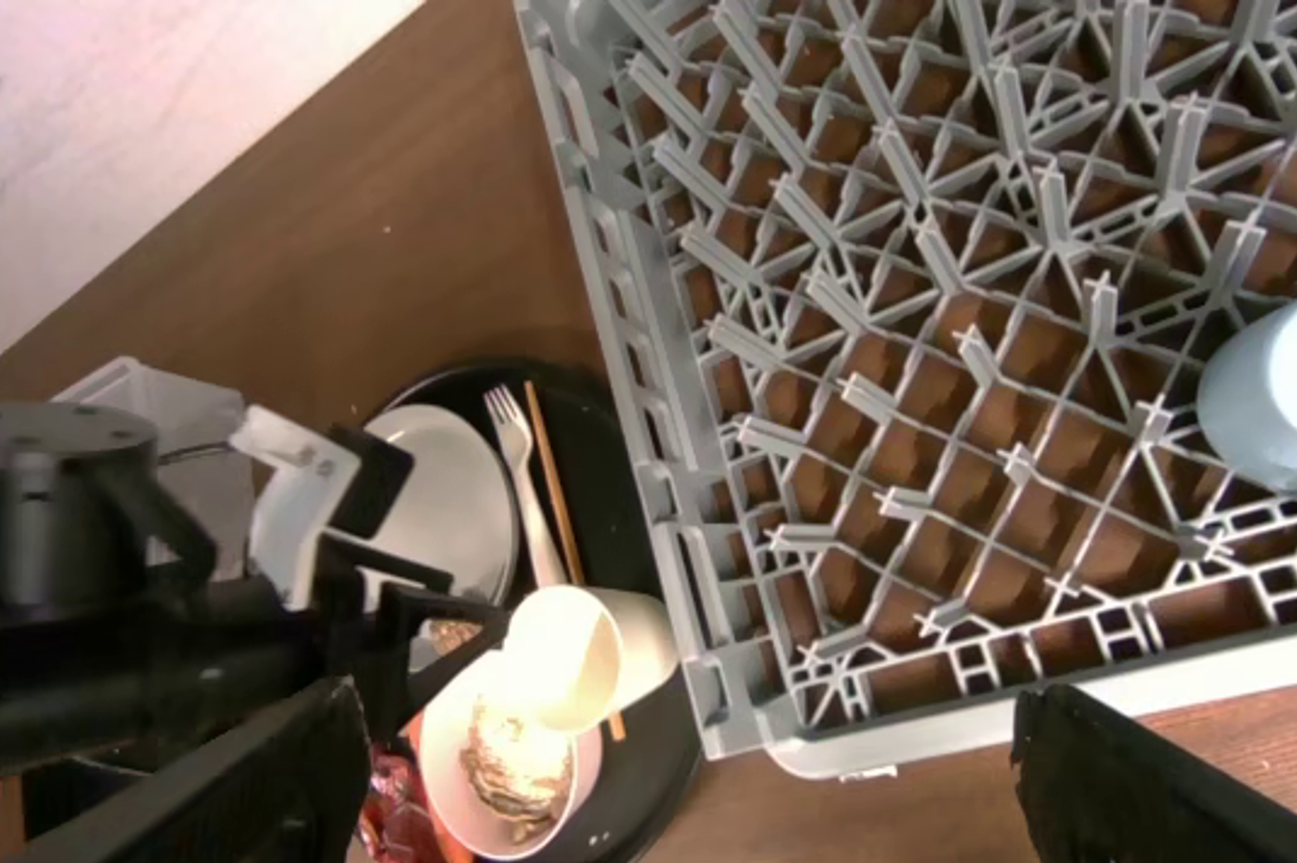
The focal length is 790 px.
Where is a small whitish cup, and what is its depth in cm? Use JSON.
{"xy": [590, 633], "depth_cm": 42.3}
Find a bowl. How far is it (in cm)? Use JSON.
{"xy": [471, 823], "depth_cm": 49.1}
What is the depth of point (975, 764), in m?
0.394
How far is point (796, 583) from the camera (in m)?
0.436
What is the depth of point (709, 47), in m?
0.499
